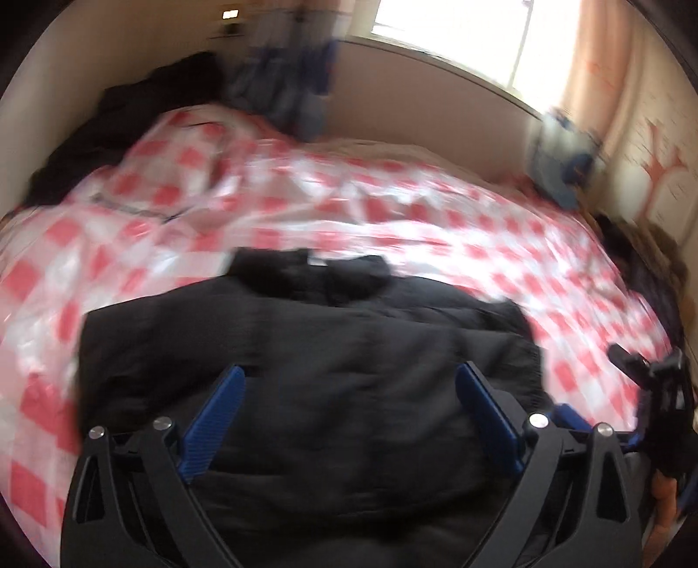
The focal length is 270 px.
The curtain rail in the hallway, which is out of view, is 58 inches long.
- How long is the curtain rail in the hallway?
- The curtain rail in the hallway is 58 inches long.
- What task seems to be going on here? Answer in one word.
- Folding
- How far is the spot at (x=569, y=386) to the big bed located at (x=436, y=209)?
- The direct distance between the spot at (x=569, y=386) and the big bed located at (x=436, y=209) works out to 48.6cm.
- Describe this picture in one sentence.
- A gripper with blue pads is in front of a black padded garment on a bed with a red-and-white checked cover, with a bright window and curtains behind.
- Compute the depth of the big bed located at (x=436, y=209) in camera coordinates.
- The camera sees the big bed located at (x=436, y=209) at a depth of 60.6cm.
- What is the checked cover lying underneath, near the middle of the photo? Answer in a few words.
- A black padded garment
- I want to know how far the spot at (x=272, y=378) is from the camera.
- From the viewpoint of this photo, the spot at (x=272, y=378) is 18.2cm away.
